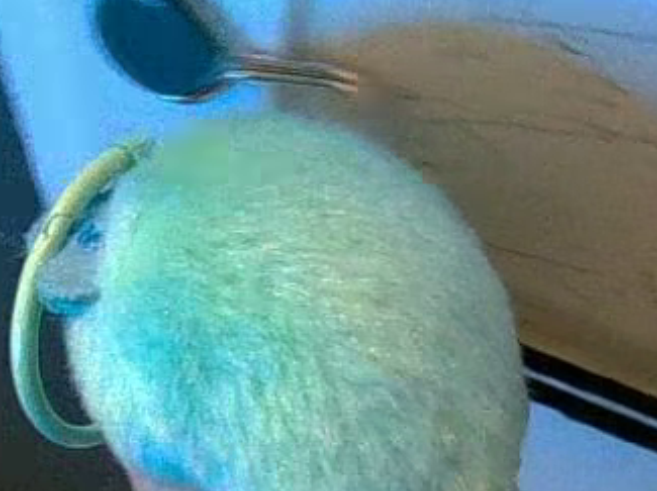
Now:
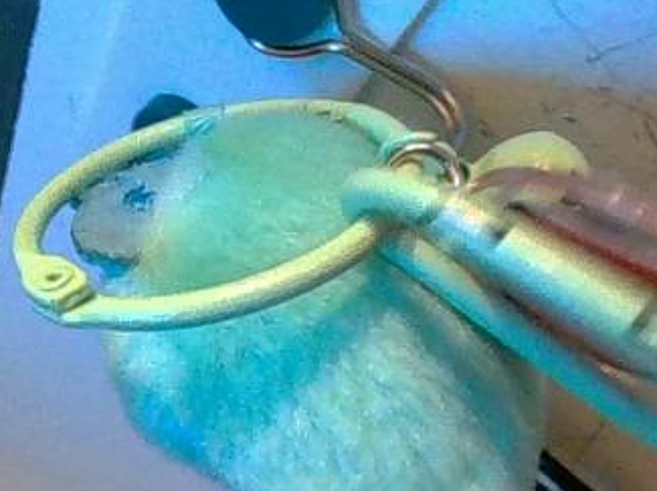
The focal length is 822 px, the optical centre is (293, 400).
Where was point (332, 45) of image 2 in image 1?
[228, 73]
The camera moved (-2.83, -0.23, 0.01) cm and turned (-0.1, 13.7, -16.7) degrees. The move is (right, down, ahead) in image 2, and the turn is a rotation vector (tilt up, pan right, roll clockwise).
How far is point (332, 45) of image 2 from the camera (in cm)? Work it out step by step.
Same point in image 1: (228, 73)
Lens distortion: small
Corrected for the turn = (228, 73) rotated by (0.1, -13.7, 16.7) degrees = (128, 26)
Shift in x = 128 - 332 = -204 px
Pixels from centre = 128 - 293 = -165 px
Depth = (focal length * move right - pixels from centre * move ahead) / shift = (822 * (-2.83) - (-165) * 0.01) / (-204) = (-2326.26 - (-1.65)) / (-204) = -2324.61 / (-204) = 11.4 cm
